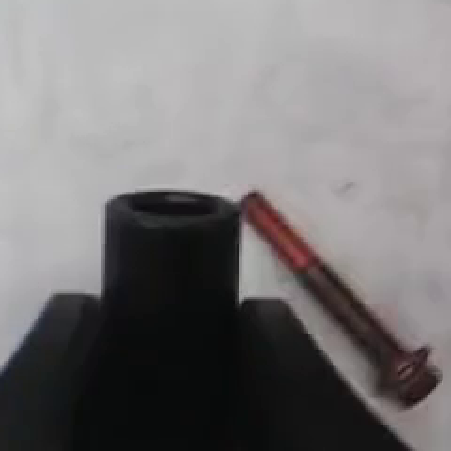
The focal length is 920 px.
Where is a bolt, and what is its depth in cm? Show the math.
Position in the image: (406, 371)
Edges: (239, 204), (428, 393)
Apparent size = √((428 - 239)² + (393 - 204)²) = 267 px
Physical size ≈ 7.4 cm
Depth = focal length · physical size / apparent size = 920 · 7.4 / 267 = 25.5 cm
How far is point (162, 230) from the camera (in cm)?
10.8
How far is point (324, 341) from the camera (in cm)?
26.8
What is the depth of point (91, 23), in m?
0.290
